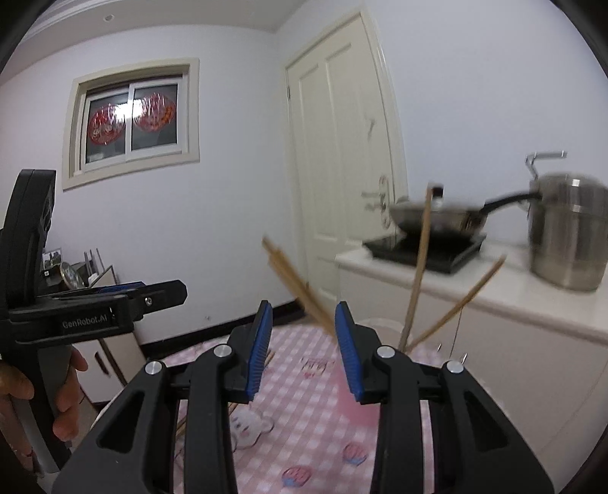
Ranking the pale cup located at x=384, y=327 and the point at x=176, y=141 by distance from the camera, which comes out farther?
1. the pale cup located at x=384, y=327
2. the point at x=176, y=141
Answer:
2
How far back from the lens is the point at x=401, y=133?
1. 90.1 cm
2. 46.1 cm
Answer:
1
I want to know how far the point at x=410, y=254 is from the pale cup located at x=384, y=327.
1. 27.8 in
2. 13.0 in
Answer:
2
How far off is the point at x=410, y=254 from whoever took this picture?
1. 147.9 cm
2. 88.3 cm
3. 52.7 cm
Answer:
3
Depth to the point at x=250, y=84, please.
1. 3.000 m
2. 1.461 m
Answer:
2
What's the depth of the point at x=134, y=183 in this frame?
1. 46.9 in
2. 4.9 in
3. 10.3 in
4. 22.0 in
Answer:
1
